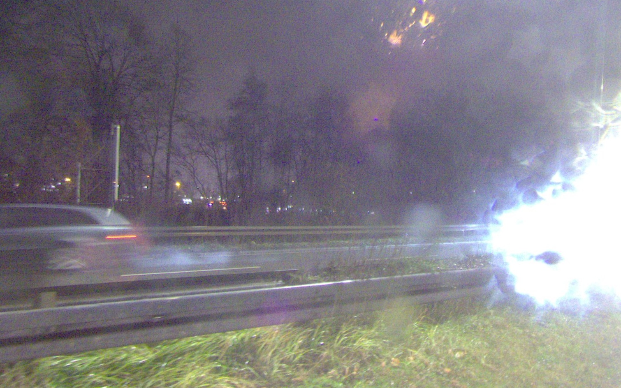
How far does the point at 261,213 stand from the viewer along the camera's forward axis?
18.2m

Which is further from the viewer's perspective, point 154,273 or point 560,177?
point 560,177

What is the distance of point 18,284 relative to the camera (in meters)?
8.55

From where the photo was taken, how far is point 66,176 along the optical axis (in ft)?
42.8

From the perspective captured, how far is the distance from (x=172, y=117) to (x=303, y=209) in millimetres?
26030

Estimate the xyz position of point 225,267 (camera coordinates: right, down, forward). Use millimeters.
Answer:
(-1920, 1617, 9332)

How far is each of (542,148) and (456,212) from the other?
61.6ft

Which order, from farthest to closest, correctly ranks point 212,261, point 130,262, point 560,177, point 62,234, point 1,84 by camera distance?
point 560,177 → point 1,84 → point 212,261 → point 130,262 → point 62,234

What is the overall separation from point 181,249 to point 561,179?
106 feet

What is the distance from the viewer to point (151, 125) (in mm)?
37088

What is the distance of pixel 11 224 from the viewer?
8511 mm

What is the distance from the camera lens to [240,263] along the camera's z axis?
1010 centimetres

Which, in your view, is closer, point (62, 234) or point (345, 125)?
point (62, 234)

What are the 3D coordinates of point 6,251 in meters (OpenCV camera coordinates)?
(-6.04, 1.11, 8.53)

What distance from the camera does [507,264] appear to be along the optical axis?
4.58 meters

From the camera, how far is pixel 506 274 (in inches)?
185

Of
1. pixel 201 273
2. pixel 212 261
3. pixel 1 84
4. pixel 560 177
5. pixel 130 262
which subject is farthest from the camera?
pixel 560 177

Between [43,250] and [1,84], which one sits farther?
[1,84]

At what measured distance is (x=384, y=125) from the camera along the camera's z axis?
57.2 m

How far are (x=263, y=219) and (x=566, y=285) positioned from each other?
45.6 ft

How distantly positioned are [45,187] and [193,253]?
7707mm

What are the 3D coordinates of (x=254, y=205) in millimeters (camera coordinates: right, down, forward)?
(-2468, 510, 18256)

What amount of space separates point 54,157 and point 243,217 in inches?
278
